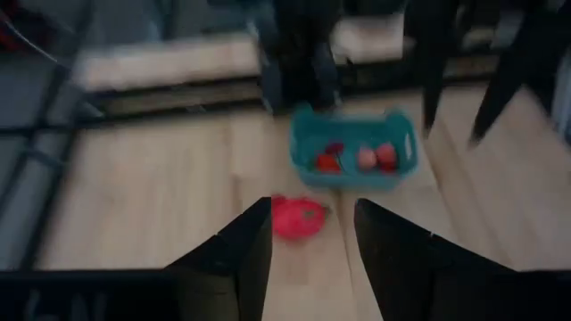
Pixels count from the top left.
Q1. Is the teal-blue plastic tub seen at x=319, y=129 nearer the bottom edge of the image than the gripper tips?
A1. No.

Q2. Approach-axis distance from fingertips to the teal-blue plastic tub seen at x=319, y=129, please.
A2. Approx. 12.5 inches.

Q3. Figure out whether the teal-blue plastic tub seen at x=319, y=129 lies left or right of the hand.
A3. Right.

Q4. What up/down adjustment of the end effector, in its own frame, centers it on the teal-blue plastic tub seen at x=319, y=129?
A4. Down by 1.7 inches.

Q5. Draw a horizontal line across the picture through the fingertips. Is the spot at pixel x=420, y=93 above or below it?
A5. Above.

